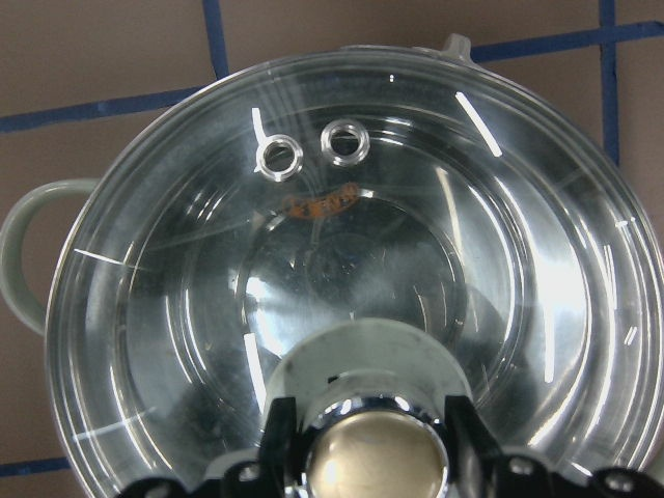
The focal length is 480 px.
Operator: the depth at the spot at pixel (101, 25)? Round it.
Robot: 29 cm
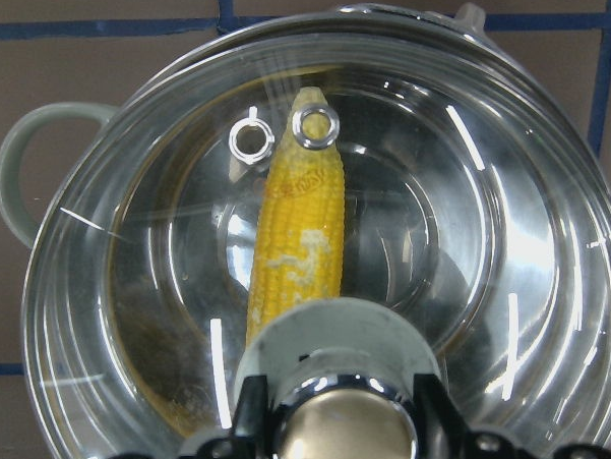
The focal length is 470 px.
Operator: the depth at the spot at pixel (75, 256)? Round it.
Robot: 20 cm
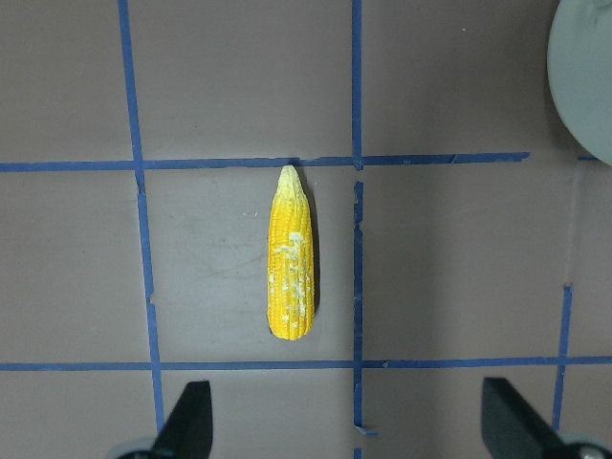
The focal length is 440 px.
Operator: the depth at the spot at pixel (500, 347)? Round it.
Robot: 52 cm
